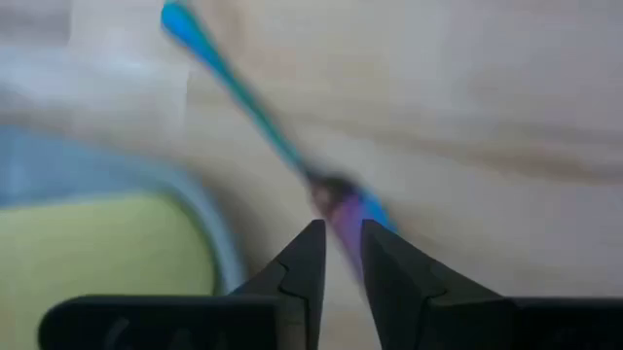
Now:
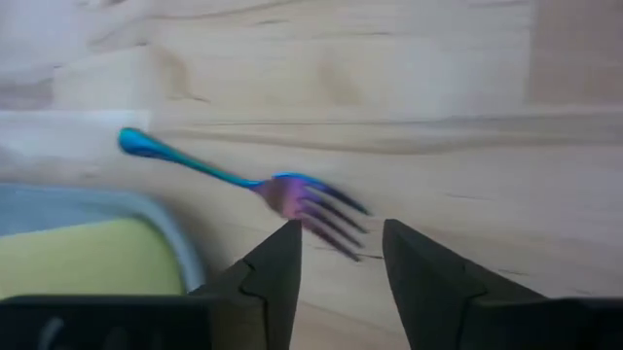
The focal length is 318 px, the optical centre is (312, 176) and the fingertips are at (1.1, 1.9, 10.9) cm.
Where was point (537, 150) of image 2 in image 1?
out of view
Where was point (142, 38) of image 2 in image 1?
out of view
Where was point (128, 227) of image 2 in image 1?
[157, 204]
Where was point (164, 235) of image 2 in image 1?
[196, 219]
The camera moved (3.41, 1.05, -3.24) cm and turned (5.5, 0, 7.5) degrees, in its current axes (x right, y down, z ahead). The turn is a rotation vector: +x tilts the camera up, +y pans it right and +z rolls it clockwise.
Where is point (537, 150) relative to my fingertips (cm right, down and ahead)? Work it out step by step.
Match in image 1: out of view, so can't triangulate
Depth ≈ 10.9 cm
Right of the camera = (x - centre x) · depth / focal length = (537 - 312) · 10.9 / 318 = 7.7 cm
Down from the camera = (y - centre y) · depth / focal length = (150 - 176) · 10.9 / 318 = -0.9 cm
Offset = (right, down, depth) - fingertips = (7.7, -0.9, 10.9) - (1.1, 1.9, 10.9) = (6.6, -2.8, 0.0) cm
Would closing now pinch that exact spot? no
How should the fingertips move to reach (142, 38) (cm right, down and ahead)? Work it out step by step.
Match in image 1: out of view, so can't triangulate
Depth ≈ 22.4 cm
Right of the camera ≈ -12.1 cm
Down from the camera ≈ -9.9 cm
Offset = (right, down, depth) - fingertips = (-12.1, -9.9, 22.4) - (1.1, 1.9, 10.9) = (-13.2, -11.8, 11.5) cm
Would closing now pinch that exact spot? no
